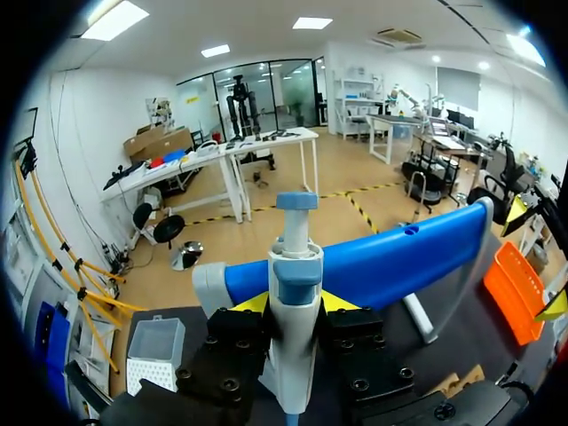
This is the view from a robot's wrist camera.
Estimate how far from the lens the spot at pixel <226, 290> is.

approximately 9.9 centimetres

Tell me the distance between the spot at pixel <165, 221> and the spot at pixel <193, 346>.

approximately 145.2 centimetres

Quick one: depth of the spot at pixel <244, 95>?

approximately 221.6 centimetres

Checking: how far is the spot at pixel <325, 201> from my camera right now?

approximately 200.4 centimetres

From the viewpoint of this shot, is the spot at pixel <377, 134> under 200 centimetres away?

nope

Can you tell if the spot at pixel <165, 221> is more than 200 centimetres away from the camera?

nope

